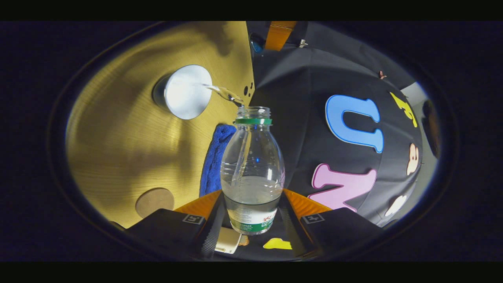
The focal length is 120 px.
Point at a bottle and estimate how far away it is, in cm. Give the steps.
Location: (252, 167)
Edge pixels: (220, 170), (284, 170)
Apparent size = 284 − 220 = 64 px
True size ≈ 5.8 cm
Distance from the camera = focal length × true size / apparent size = 120 × 5.8 / 64 = 10.9 cm
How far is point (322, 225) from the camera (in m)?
0.058
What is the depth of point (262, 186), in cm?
10.2
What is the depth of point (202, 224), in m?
0.065
